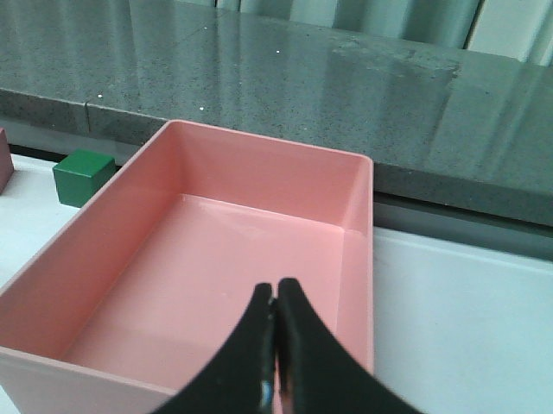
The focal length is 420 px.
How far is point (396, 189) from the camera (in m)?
0.509
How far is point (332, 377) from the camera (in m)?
0.070
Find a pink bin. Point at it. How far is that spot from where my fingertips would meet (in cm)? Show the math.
Where the fingertips would meet: at (284, 313), depth ~ 11.7 cm
Pink bin: at (133, 297), depth ~ 40.3 cm
Ahead = object depth - fingertip depth = 40.3 - 11.7 = 28.6 cm
Right of the fingertips ~ -13.5 cm
Down from the fingertips ~ 6.2 cm
Straight-line distance = sqrt(ahead**2 + right**2 + down**2) = sqrt(28.6**2 + (-13.5)**2 + 6.2**2) = 32.2 cm
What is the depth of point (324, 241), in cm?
50.7
